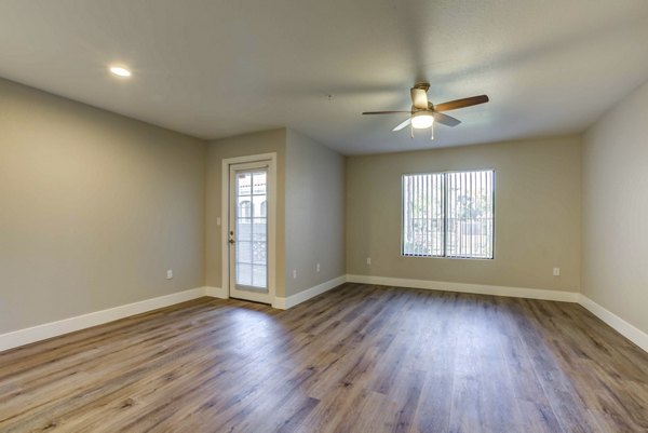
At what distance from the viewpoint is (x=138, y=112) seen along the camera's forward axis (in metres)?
3.80

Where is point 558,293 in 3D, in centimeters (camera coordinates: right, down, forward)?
(366, 120, 482)

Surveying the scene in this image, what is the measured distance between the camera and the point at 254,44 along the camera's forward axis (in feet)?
7.66

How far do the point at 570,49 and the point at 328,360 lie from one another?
3.19m

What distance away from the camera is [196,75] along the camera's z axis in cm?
282

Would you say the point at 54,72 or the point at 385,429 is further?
the point at 54,72

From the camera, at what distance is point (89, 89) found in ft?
10.2

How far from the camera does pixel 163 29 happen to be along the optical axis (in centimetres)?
216

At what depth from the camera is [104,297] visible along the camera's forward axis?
12.1 feet

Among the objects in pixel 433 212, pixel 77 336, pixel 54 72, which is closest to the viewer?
pixel 54 72

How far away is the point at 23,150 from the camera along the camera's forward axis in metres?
3.05

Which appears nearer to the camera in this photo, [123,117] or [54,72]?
[54,72]

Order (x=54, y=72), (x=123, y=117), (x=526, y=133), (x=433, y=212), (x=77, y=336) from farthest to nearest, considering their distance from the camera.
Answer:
(x=433, y=212), (x=526, y=133), (x=123, y=117), (x=77, y=336), (x=54, y=72)

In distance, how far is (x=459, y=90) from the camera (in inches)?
122

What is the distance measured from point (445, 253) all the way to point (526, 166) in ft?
6.31

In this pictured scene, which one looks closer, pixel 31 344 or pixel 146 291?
pixel 31 344

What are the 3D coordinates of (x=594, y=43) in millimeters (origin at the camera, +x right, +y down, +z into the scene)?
(2002, -1279, 2287)

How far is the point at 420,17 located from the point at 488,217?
4.17 m

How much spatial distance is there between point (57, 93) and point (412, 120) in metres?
3.67

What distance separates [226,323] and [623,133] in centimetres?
498

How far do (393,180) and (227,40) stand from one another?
168 inches

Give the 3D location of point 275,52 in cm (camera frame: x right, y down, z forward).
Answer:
(-38, -130, 244)

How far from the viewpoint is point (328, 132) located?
4590 millimetres
